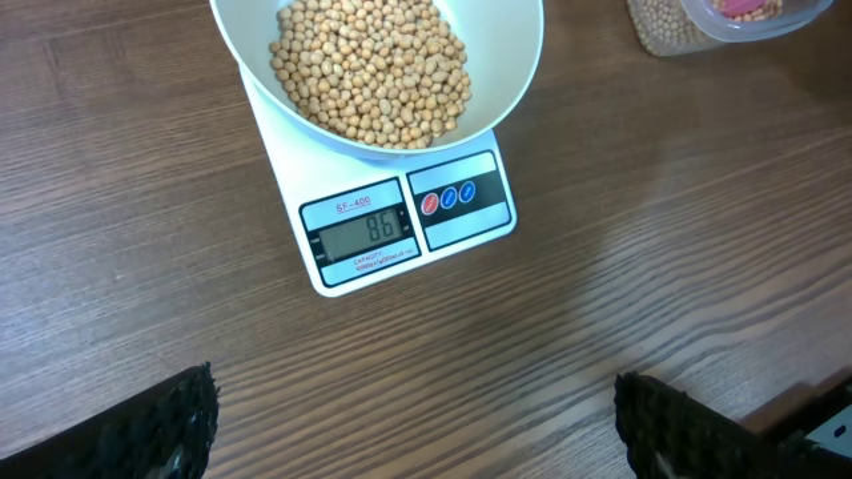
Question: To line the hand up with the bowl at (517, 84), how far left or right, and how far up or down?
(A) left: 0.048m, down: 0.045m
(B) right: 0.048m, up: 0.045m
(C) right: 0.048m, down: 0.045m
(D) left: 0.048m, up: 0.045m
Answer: (B)

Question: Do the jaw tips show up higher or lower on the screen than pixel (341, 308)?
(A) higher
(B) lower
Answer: (B)

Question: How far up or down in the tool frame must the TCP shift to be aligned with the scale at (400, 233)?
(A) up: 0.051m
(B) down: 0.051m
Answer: (B)

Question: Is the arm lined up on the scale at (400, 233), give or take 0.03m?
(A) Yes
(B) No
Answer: (B)

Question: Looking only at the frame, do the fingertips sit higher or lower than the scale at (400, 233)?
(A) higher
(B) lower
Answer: (B)

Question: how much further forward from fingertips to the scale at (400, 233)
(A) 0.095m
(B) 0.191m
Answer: (B)

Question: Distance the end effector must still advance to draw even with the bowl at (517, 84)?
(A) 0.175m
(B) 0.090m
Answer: (A)

